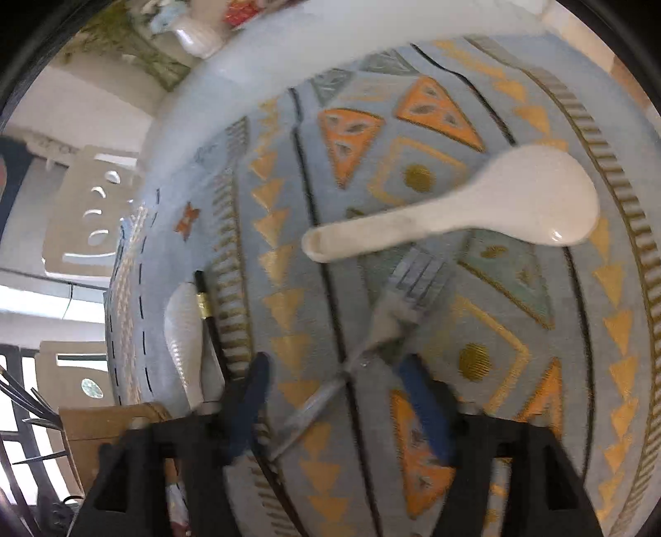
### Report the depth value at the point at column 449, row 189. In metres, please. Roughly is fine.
About 0.12 metres.

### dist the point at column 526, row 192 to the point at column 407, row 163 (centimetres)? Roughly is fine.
Somewhere around 7 centimetres.

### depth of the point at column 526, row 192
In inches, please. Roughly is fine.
Roughly 4 inches from the viewpoint.

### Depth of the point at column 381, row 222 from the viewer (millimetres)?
It's roughly 124 millimetres from the lens.

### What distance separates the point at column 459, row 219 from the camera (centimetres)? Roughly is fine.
Close to 11 centimetres.

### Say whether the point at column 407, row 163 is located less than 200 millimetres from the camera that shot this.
yep

